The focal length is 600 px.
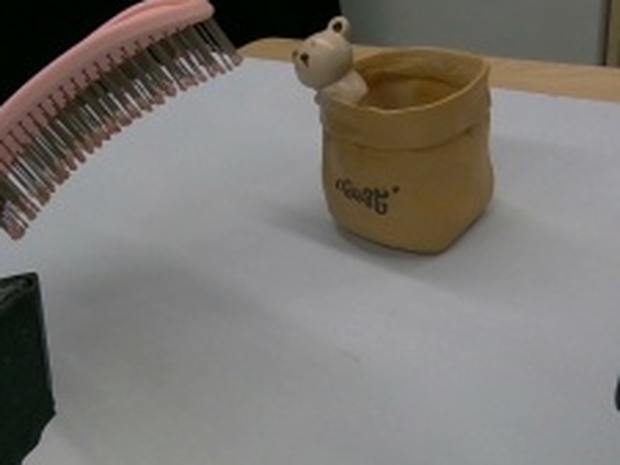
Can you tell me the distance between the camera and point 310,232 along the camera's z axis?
0.328m

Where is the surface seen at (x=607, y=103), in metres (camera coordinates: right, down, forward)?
(0.182, -0.079, 0.381)

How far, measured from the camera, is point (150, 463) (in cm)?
22.2

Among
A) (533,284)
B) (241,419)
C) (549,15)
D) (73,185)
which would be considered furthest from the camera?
(549,15)

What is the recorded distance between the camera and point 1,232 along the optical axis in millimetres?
401

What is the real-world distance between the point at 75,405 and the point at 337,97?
17.9 cm

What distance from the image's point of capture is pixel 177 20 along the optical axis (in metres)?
0.204

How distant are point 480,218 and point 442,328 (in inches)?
3.16

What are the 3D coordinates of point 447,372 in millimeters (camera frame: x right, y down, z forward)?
(53, 54, 231)

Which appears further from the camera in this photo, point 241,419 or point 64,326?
point 64,326

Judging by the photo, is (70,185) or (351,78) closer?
(351,78)

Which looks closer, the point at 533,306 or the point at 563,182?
the point at 533,306

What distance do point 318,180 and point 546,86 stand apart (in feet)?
0.669

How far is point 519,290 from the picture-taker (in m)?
0.261

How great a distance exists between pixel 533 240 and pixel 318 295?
4.08 inches

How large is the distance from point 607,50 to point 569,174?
124.2 cm

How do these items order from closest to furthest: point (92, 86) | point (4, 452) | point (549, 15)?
point (4, 452)
point (92, 86)
point (549, 15)

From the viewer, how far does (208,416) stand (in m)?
0.235

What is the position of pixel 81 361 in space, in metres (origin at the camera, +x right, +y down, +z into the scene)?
(-0.109, 0.062, 0.278)

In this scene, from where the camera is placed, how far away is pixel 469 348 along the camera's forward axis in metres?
0.240

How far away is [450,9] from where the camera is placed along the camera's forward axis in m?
1.579

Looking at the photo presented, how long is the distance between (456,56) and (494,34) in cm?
136.9

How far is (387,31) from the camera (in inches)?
68.78
